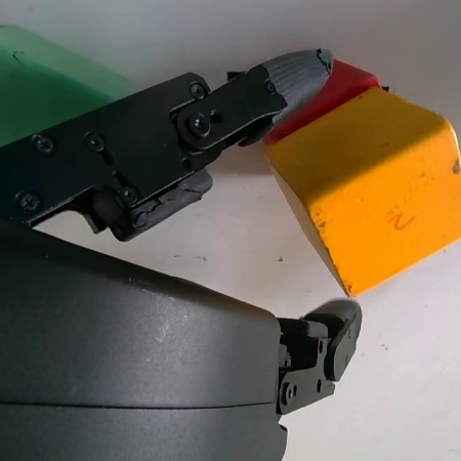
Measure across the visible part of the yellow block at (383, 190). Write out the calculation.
Actual size: about 6.0 cm
Edge pixels: (338, 108), (421, 257)
Size in pixels = sqrt((421 - 338)^2 + (257 - 108)^2) = 171 px
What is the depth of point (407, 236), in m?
0.130
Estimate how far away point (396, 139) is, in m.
0.117
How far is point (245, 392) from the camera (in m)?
0.085
